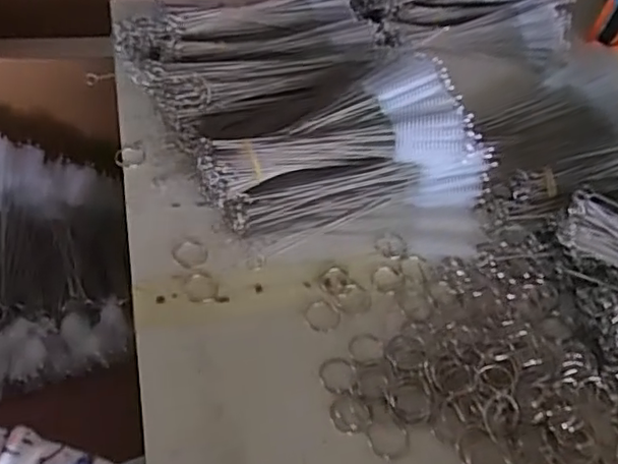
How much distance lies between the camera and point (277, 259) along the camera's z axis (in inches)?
18.49

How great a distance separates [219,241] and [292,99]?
0.531ft

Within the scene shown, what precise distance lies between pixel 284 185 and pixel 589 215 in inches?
8.59

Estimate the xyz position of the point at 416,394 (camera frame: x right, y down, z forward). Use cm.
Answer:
(6.5, 9.9, 39.7)

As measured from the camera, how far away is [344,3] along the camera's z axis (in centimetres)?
69.6

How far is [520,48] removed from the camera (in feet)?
2.211

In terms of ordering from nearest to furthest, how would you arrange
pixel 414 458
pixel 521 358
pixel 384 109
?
pixel 414 458, pixel 521 358, pixel 384 109

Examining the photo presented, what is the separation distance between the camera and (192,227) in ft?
1.607

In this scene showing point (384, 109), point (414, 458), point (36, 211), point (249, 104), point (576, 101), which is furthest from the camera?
point (36, 211)

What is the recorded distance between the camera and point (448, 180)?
513 millimetres

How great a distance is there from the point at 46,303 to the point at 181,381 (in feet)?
1.295

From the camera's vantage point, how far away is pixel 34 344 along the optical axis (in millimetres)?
714

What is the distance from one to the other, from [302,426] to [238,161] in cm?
20.3

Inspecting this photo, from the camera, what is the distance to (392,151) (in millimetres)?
493

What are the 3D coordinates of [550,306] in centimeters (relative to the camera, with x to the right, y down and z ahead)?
(17.1, 5.3, 46.3)

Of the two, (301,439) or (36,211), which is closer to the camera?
(301,439)

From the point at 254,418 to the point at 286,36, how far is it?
393mm

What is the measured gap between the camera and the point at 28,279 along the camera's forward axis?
752mm

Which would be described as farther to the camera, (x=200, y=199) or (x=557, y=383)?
(x=200, y=199)

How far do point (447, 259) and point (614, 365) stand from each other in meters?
0.132

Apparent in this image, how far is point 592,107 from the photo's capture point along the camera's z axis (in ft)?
2.029

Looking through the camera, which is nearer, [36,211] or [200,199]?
[200,199]

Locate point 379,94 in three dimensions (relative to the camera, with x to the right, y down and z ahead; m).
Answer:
(0.055, -0.107, 0.508)
